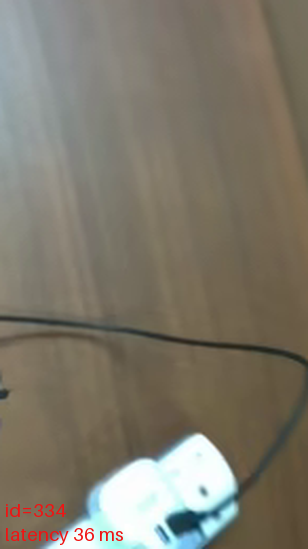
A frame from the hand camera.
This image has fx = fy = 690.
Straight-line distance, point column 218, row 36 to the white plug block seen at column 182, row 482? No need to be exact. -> 41 centimetres
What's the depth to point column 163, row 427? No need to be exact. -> 50 centimetres
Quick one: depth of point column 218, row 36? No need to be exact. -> 66 centimetres
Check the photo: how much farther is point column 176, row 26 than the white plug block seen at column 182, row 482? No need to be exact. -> 19 centimetres
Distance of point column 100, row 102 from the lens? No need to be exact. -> 58 centimetres
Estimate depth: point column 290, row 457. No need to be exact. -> 53 centimetres
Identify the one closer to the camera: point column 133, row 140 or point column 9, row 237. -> point column 9, row 237
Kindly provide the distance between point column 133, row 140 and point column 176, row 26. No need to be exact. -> 13 centimetres
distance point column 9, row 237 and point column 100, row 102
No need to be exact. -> 15 centimetres
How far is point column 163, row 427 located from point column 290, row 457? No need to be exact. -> 12 centimetres
